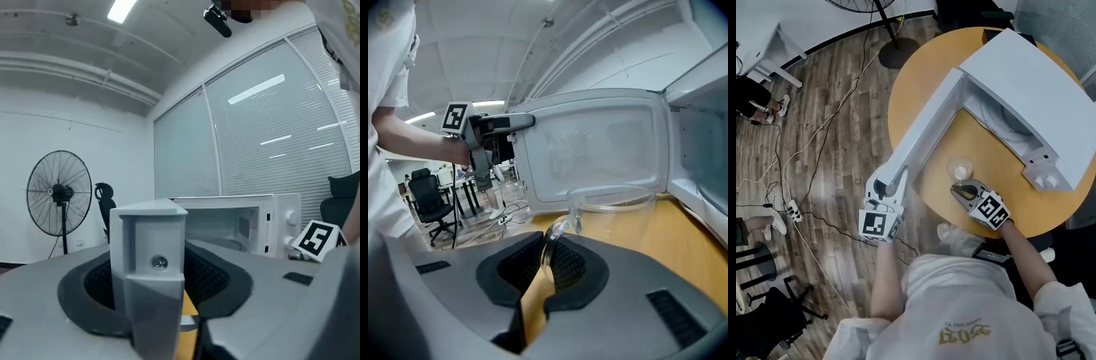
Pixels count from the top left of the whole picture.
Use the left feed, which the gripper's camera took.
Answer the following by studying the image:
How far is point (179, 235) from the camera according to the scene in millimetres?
78

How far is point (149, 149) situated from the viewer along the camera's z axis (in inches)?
84.49

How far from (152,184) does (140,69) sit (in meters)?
2.252

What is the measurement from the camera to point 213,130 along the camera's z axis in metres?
1.331

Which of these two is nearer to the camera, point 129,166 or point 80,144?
point 80,144

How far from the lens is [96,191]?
105.9 centimetres

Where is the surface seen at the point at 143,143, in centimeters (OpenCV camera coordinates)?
(-64.8, -66.9, 219.9)

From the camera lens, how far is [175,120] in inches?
70.38

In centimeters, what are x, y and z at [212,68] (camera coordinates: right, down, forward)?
(47.5, -138.6, 130.9)

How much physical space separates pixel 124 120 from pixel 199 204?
222.7cm

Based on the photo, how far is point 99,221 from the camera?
59.31 inches

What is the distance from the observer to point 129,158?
1.955m

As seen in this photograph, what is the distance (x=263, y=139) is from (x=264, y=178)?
0.328 meters

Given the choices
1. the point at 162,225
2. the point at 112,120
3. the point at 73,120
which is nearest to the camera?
the point at 162,225

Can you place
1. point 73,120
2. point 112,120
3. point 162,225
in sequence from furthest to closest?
point 112,120 > point 73,120 > point 162,225

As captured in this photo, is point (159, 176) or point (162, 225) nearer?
point (162, 225)

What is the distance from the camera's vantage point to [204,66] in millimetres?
1397

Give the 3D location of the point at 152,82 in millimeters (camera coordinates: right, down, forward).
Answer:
(-493, -2064, 2256)

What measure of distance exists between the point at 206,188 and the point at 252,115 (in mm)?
839

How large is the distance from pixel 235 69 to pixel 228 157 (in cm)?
102.5

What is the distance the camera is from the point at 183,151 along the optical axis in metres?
1.633

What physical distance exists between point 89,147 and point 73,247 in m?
1.461
